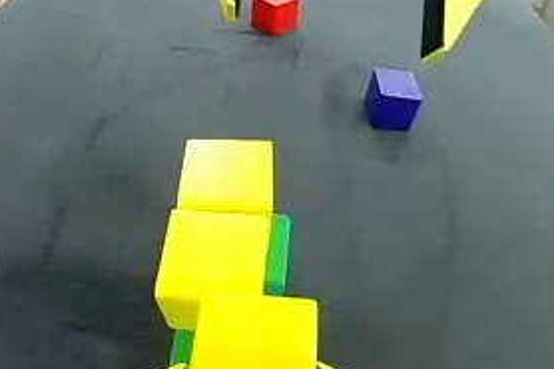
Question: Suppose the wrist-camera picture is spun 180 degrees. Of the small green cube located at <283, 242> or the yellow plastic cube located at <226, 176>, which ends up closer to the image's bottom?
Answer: the yellow plastic cube

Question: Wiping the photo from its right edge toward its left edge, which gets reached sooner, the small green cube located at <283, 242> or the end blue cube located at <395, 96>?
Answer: the end blue cube

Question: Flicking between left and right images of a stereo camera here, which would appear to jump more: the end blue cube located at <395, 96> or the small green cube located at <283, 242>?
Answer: the small green cube

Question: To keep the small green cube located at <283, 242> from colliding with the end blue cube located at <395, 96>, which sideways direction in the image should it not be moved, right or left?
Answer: right

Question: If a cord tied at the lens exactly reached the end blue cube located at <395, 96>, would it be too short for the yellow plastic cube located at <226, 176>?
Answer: no

